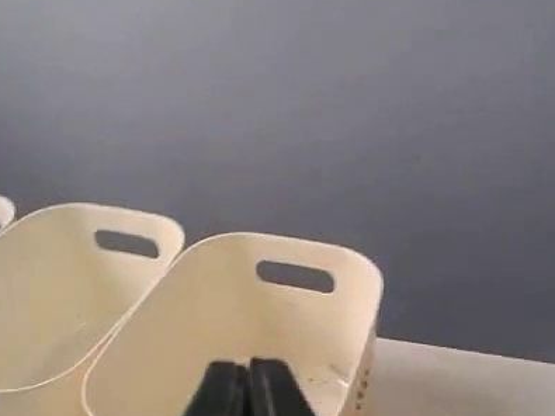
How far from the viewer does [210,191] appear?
1.003 metres

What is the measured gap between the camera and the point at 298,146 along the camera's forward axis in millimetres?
915

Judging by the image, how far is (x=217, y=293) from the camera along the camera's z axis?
25.01 inches

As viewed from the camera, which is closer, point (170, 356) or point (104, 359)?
point (104, 359)

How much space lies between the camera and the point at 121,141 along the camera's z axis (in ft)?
3.305

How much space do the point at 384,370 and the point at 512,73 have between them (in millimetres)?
364

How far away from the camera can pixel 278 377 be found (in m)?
0.108

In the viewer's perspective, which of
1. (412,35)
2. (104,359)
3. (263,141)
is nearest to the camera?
(104,359)

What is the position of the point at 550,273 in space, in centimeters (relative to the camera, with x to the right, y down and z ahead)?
(35.0, 8.5, 90.9)

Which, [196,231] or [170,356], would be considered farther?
[196,231]

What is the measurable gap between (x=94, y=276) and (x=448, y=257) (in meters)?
0.475

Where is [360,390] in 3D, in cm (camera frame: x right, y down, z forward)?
(6.3, 13.8, 52.5)

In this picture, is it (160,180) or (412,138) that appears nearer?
(412,138)

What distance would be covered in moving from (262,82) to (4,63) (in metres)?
0.398

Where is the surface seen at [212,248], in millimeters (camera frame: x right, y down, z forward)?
(-59, 36, 626)

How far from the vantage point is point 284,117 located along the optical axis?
899 mm

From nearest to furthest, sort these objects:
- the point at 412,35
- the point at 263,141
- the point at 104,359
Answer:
the point at 104,359, the point at 412,35, the point at 263,141

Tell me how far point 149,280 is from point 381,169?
35.3 cm

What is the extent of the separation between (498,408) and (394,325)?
0.407 meters

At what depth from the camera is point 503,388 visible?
0.647 meters

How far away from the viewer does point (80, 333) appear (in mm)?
725

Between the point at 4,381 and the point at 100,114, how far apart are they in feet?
1.498

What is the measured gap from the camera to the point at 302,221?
97.9 cm
